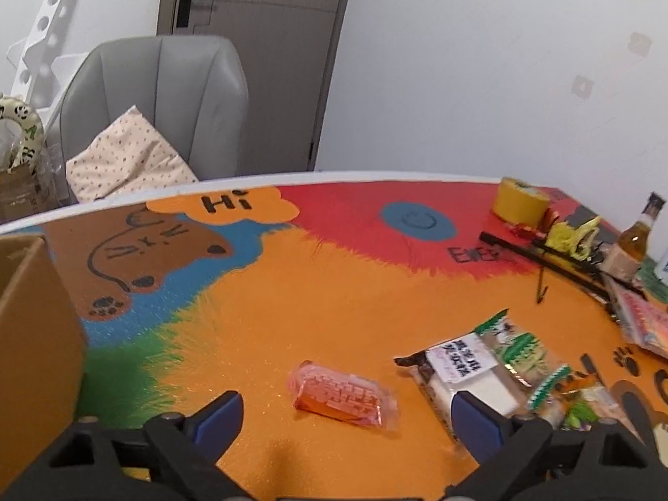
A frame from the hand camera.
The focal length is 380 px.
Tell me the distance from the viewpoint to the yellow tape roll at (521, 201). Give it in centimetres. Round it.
48 centimetres, roughly.
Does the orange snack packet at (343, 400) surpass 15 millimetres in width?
Yes.
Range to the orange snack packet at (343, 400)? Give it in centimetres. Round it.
Maybe 21 centimetres.
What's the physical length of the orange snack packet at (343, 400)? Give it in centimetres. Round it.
Around 7 centimetres, longest side.
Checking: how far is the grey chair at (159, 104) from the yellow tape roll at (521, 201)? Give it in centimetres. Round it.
That's roughly 84 centimetres.
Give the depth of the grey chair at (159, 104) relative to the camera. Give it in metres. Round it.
The grey chair at (159, 104) sits about 0.76 metres away.
